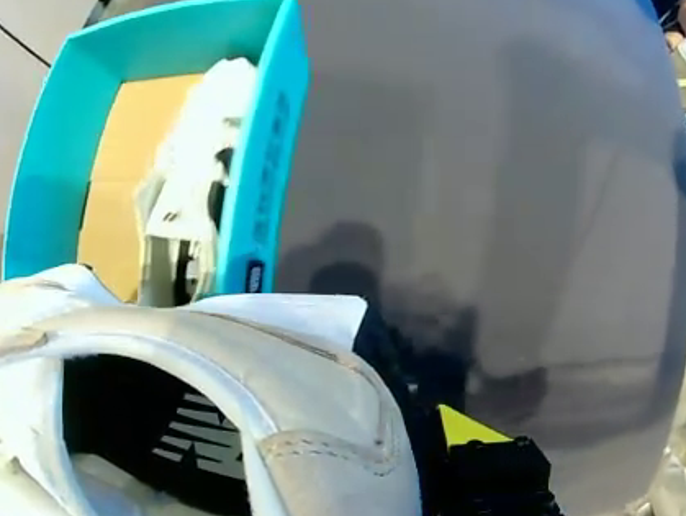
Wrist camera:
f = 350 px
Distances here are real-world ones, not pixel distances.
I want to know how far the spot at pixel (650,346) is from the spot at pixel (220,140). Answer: 60.6 centimetres
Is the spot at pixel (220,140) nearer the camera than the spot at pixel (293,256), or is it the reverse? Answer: the spot at pixel (220,140)
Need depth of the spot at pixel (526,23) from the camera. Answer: 37.3 centimetres
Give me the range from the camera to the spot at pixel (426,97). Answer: 37.1 centimetres
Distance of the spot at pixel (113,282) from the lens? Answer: 36.3 centimetres
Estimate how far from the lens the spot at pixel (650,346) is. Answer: 34.3 centimetres
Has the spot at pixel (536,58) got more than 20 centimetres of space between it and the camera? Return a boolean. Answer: true
